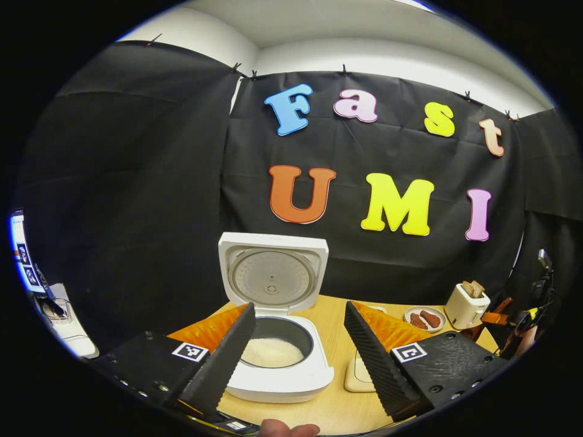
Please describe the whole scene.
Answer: A fisheye view looks past two dark gripper jaws with orange parts towards a light wooden table. An open white rice cooker sits in the middle, with a plate of brown food and a toaster with bread off to the right. Black cloth hangs behind, decorated with colourful letters spelling "Fast UMI".
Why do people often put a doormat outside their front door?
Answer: It lets people wipe dirt and water off their shoes before coming inside.
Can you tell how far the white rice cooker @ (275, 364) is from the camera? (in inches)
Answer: 12.7 in
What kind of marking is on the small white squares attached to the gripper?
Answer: Black, blocky tag patterns
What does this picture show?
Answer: It shows a two-jawed gripper in front of an open white rice cooker on a wooden table, with colourful letters on a black curtain behind.
